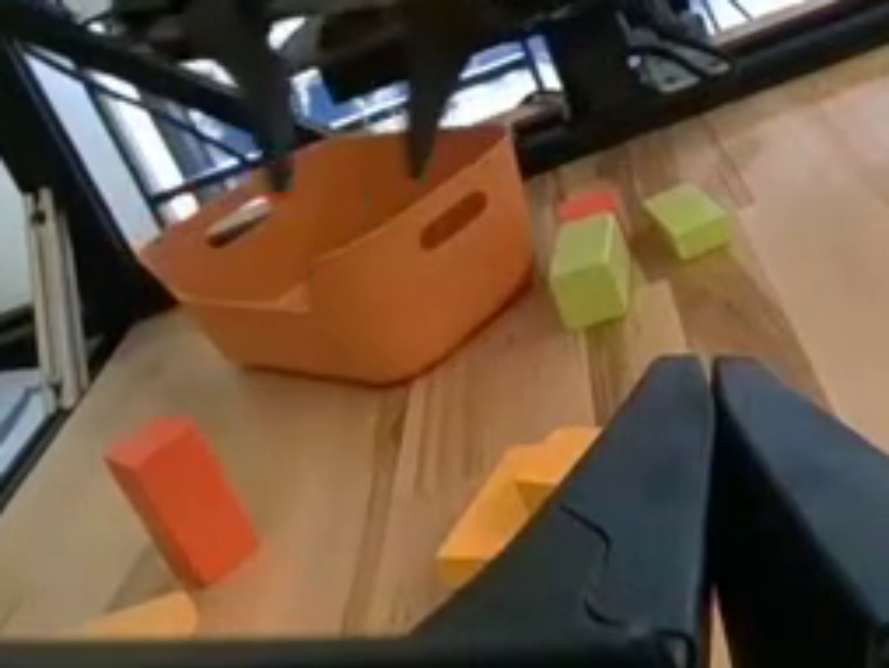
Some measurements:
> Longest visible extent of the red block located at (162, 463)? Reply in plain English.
Roughly 6.6 cm.
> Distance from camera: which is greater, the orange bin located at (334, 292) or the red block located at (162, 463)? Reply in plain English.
Farther: the orange bin
